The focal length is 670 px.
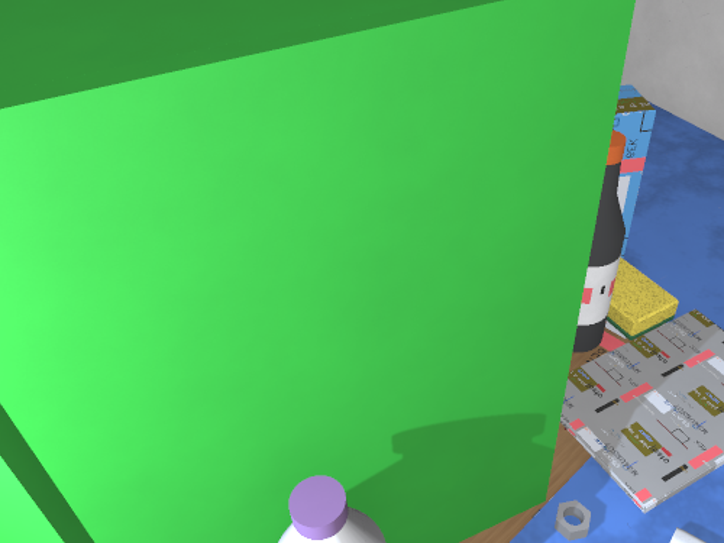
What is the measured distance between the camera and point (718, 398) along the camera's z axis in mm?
610

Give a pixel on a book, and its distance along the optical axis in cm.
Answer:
[676, 407], 60.7 cm

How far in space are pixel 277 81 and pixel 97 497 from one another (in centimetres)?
22.9

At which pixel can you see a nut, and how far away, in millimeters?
[575,511], 542 millimeters

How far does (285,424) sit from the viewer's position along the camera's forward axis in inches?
14.54

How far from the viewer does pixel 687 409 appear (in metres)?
0.605

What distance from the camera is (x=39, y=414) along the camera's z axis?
0.301 m

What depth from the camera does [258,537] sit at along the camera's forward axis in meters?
0.422

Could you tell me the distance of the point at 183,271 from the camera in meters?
0.286

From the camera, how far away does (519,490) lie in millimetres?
527

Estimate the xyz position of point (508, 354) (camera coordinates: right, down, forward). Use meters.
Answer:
(0.091, 0.051, 0.413)

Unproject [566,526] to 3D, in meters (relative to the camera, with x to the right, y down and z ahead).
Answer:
(0.163, 0.202, 0.527)

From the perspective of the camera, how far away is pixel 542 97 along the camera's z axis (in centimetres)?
30.5
